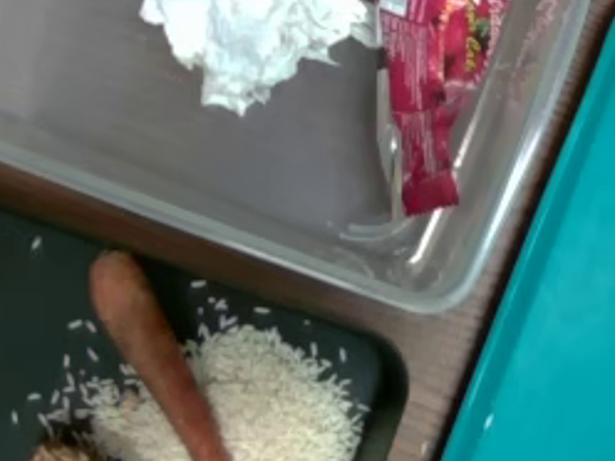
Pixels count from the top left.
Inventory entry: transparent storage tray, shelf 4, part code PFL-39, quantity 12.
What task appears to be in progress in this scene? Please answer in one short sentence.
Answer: Food and discarded items appear to be being sorted into separate trays.
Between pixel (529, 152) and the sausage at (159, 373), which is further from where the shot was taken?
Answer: I'd go with the sausage at (159, 373).
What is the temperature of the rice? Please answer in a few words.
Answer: Cannot be determined from the photo.
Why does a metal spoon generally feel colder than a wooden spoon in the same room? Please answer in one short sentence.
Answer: Metal conducts heat away from the hand more quickly than wood does.
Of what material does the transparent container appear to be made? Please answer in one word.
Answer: Plastic
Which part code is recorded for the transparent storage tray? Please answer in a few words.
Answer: Part code PFL-39.
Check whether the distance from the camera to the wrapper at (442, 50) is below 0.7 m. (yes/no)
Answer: yes
